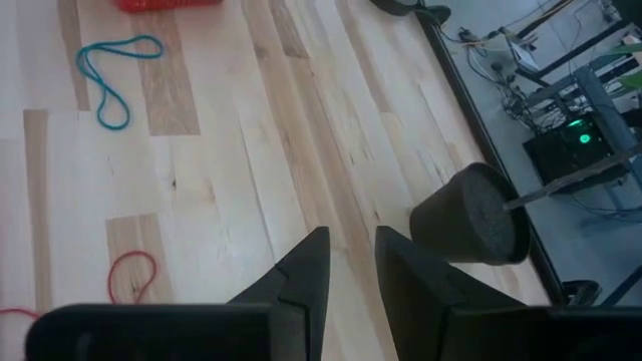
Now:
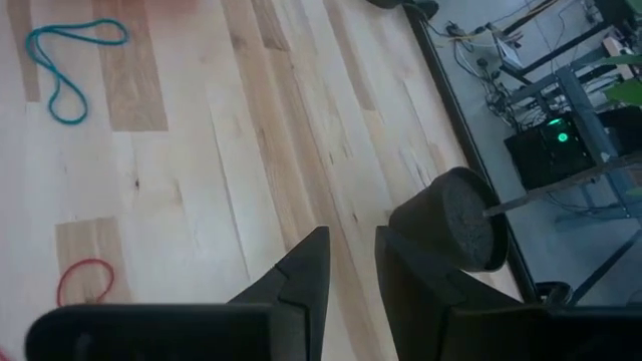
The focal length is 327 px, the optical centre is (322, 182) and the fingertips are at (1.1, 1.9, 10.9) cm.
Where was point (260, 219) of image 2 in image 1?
[287, 217]
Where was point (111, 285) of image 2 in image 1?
[155, 275]
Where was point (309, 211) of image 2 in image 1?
[333, 210]
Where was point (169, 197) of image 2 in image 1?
[202, 195]
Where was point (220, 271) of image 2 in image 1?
[251, 265]
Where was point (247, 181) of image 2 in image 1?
[273, 181]
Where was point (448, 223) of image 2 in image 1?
[470, 218]
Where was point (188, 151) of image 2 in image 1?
[218, 153]
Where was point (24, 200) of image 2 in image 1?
[78, 197]
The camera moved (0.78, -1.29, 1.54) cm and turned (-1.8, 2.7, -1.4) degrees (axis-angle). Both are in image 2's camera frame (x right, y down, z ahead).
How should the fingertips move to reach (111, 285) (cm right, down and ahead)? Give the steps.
In image 1: (155, 275)
Lens distortion: small
With the camera's turn undone = (155, 275) rotated by (1.8, -2.7, 1.4) degrees = (134, 262)
Disparity in x = 134 - 111 = 23 px
Pixels from centre = 134 - 322 = -188 px
Depth = (focal length × move right - pixels from centre × move ahead) / disparity = (327 × 0.78 - (-188) × 1.54) / 23 = (255.06 - (-289.52)) / 23 = 544.58 / 23 = 23.7 cm
Right of the camera ≈ -15.5 cm
Down from the camera ≈ 7.5 cm
Offset = (right, down, depth) - fingertips = (-15.5, 7.5, 23.7) - (1.1, 1.9, 10.9) = (-16.6, 5.6, 12.8) cm
Would the fingertips close on that exact spot? no
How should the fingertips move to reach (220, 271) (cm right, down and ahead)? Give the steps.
In image 1: (251, 265)
Lens distortion: small
With the camera's turn undone = (251, 265) rotated by (1.8, -2.7, 1.4) degrees = (233, 253)
Disparity in y = 253 - 271 = -18 px
Pixels from centre = 253 - 182 = 71 px
Depth = (focal length × move down - pixels from centre × move ahead) / disparity = (327 × (-1.29) - 71 × 1.54) / (-18) = (-421.83 - 109.34) / (-18) = -531.17 / (-18) = 29.5 cm
Right of the camera = (x - centre x) × depth / focal length = (220 - 322) × 29.5 / 327 = -9.2 cm
Down from the camera = (y - centre y) × depth / focal length = (271 - 182) × 29.5 / 327 = 8.0 cm
Offset = (right, down, depth) - fingertips = (-9.2, 8.0, 29.5) - (1.1, 1.9, 10.9) = (-10.3, 6.1, 18.6) cm
Would the fingertips close on that exact spot? no
